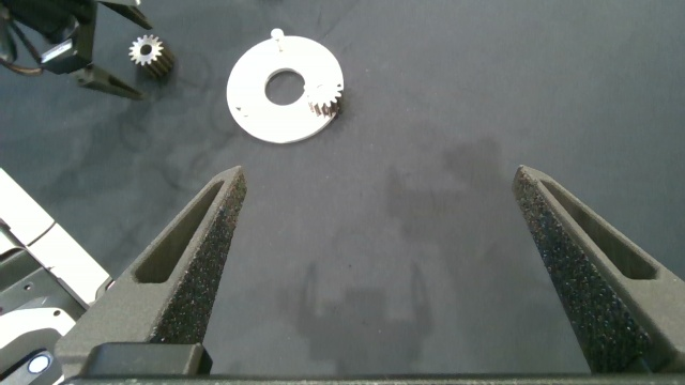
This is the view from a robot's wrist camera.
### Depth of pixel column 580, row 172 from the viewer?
Roughly 36.8 centimeters from the viewpoint.

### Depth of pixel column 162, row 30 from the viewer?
Roughly 45.5 centimeters from the viewpoint.

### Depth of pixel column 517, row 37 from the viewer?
Roughly 41.2 centimeters from the viewpoint.

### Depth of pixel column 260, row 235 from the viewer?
Roughly 37.6 centimeters from the viewpoint.

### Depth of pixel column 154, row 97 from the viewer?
Roughly 43.0 centimeters from the viewpoint.

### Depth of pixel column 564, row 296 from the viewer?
Roughly 9.4 centimeters from the viewpoint.

